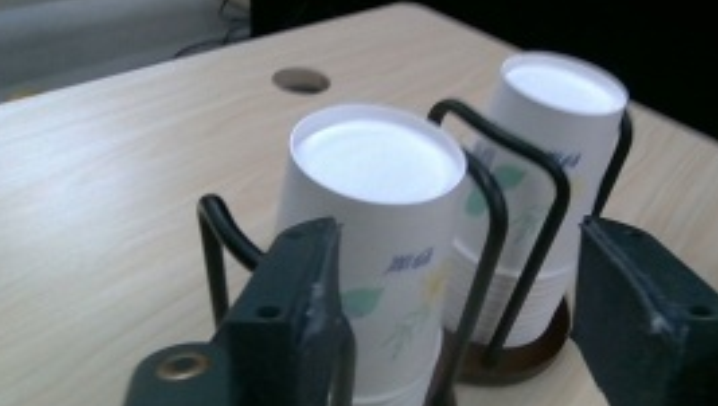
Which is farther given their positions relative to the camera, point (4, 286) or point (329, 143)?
point (4, 286)

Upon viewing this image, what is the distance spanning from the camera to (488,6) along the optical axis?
3.563 ft

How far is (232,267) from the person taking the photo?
1.071 ft

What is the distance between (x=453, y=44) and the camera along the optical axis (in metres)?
0.63

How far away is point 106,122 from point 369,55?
0.25m

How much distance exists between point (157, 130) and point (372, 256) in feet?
1.00

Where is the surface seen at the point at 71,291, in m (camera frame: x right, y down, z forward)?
(-0.143, 0.045, 0.301)

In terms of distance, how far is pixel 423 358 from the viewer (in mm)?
205

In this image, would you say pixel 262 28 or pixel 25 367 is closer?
pixel 25 367

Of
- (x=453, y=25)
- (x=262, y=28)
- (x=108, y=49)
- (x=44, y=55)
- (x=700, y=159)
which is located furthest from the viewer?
(x=108, y=49)

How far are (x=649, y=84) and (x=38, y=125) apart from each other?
844 mm

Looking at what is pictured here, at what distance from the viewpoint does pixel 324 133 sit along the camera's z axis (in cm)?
18.5

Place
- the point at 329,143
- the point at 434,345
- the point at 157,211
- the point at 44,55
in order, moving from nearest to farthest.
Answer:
the point at 329,143 → the point at 434,345 → the point at 157,211 → the point at 44,55

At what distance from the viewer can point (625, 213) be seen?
41.8 centimetres

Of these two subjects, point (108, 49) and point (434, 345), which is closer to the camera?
point (434, 345)

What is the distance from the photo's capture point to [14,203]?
348mm

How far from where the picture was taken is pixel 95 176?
0.38 metres

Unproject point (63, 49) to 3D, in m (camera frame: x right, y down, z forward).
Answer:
(-0.836, -0.434, 1.740)

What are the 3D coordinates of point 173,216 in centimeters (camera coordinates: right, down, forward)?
(-10.9, 0.8, 35.4)

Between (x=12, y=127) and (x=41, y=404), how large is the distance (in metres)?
0.23

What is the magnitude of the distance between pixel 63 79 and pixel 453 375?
1773 millimetres

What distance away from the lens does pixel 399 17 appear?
666mm

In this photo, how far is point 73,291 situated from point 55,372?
1.92 inches
